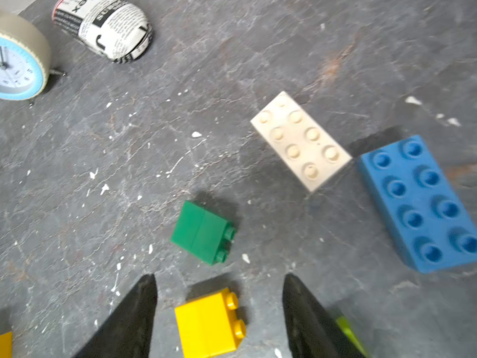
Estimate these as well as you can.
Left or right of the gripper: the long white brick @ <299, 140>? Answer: right
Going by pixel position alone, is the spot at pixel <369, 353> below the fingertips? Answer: yes
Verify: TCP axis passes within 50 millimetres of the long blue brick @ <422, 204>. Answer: no
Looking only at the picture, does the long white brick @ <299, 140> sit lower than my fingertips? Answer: no
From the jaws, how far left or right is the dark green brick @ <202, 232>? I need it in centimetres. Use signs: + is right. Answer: -1.5
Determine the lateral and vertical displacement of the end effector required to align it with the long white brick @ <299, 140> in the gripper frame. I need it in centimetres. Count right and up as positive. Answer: [5.1, 2.8]
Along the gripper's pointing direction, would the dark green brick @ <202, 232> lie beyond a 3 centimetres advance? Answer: yes
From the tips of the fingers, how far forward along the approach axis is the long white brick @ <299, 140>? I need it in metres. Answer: 0.079
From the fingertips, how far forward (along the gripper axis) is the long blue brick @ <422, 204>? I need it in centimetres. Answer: 3.6
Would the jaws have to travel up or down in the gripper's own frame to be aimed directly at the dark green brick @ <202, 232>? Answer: down
